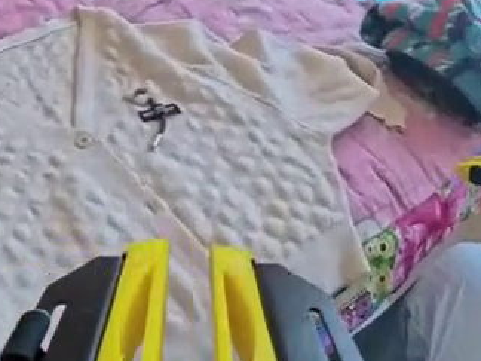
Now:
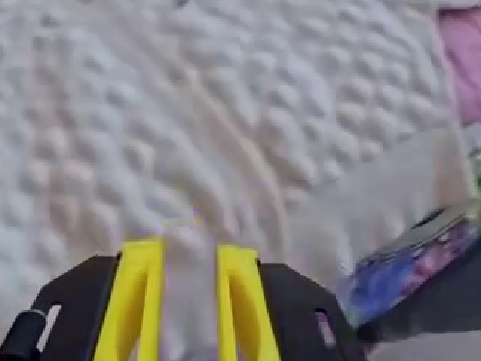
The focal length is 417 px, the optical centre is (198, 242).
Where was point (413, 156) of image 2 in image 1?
[320, 249]
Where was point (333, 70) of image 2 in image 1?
[259, 195]
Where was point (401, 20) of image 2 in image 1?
[306, 151]
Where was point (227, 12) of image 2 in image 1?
[184, 156]
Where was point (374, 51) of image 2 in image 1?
[287, 177]
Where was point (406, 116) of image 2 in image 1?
[312, 222]
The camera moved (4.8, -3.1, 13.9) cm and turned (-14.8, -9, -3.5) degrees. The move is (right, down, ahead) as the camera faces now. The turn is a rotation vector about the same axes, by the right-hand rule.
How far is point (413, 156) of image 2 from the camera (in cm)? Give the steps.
In image 1: (320, 249)
Lens distortion: too large to triangulate
Depth ≈ 34.2 cm
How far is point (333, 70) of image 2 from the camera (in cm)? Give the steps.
In image 1: (259, 195)
Lens distortion: too large to triangulate
Depth ≈ 35.0 cm
